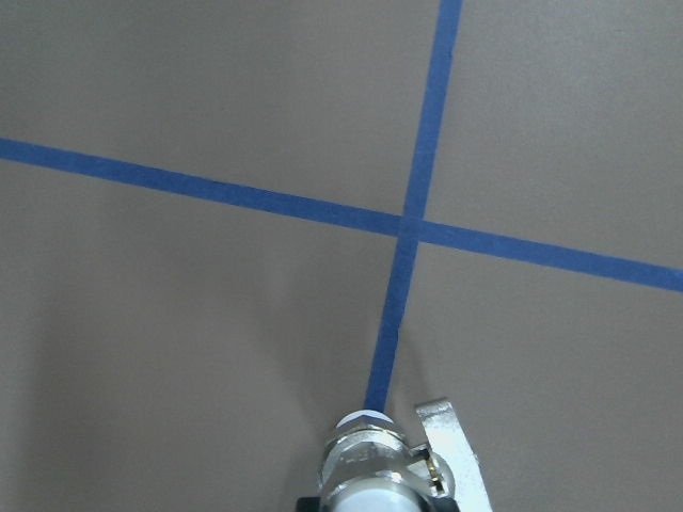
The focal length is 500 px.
> The point at (428, 382) — depth? Give it in cm.
23.3
> Given 10 cm, is the point at (616, 464) nearer the camera than that? Write 1 for yes and 0 for no.
0
> How much is the distance from the point at (408, 143) to the point at (372, 353)? Give it in cm.
10.0
> How much distance separates the camera from the point at (408, 143)? Give it in cm.
23.1
> Compute the norm of the vector from the point at (268, 192) to the point at (417, 326). Give it in cm.
9.5
> Find the distance between the point at (417, 326) and the camera. Give it in cm.
23.2
> depth of the point at (268, 192)
Give it in cm.
23.5
